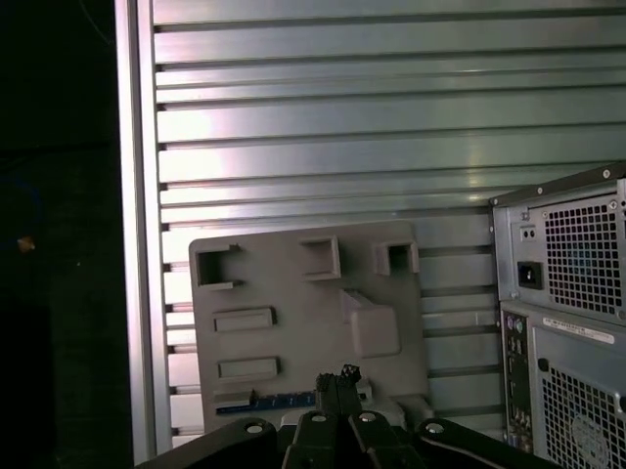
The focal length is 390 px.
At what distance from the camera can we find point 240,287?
14.63 inches

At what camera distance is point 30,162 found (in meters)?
1.211

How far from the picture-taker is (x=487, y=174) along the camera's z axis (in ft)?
1.266

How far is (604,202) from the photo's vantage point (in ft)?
0.828

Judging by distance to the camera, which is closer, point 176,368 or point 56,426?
point 176,368

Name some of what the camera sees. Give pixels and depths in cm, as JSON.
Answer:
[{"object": "grey moulded plastic holder tray", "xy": [294, 294], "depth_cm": 37.2}]

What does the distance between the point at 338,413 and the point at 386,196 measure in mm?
286

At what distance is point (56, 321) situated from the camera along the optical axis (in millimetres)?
1190

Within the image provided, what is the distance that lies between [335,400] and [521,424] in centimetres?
29.6

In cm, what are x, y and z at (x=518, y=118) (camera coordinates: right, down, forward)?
(21.0, -12.2, 38.8)

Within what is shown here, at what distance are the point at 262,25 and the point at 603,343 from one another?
0.393 m

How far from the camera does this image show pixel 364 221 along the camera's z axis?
0.382 m

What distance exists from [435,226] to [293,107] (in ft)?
0.601

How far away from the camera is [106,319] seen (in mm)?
1190

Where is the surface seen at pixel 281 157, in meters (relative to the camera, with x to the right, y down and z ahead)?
(-0.030, -0.081, 0.382)

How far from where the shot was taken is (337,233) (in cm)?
37.6

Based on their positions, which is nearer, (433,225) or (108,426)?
(433,225)
